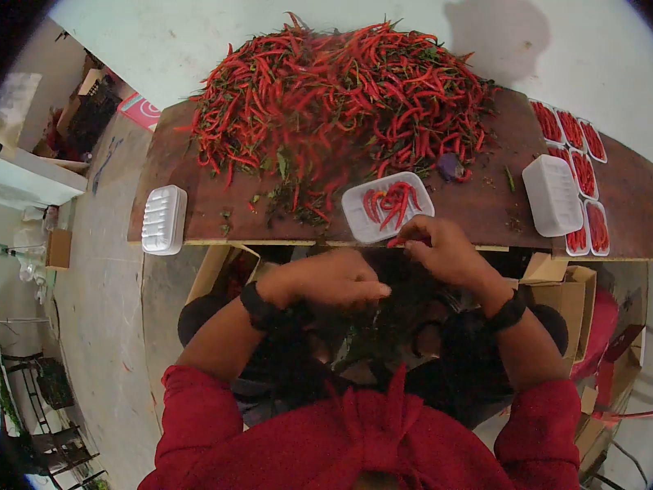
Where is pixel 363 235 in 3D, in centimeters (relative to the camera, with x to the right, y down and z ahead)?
(5.7, -1.5, 38.5)

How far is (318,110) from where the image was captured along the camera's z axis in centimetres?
38.7

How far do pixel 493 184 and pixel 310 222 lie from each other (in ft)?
1.109

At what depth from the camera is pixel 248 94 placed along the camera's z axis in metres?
0.368

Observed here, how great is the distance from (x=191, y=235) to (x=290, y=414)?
371 mm

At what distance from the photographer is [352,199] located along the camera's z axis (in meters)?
0.398

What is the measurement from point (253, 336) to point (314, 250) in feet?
0.571

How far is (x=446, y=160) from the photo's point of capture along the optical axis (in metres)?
0.381

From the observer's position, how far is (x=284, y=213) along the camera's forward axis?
1.373ft

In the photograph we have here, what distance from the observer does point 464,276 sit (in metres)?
0.247

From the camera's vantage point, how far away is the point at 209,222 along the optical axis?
0.443 meters

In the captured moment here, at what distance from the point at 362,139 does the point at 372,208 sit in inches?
5.02

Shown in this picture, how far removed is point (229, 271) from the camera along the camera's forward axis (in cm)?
66.6

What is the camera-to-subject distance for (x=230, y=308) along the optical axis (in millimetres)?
288

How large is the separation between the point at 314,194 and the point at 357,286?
0.196m

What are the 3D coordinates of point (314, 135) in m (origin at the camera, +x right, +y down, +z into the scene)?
(-0.023, -0.192, 0.412)

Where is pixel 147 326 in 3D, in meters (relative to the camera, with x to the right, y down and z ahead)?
(-0.706, 0.303, 0.755)
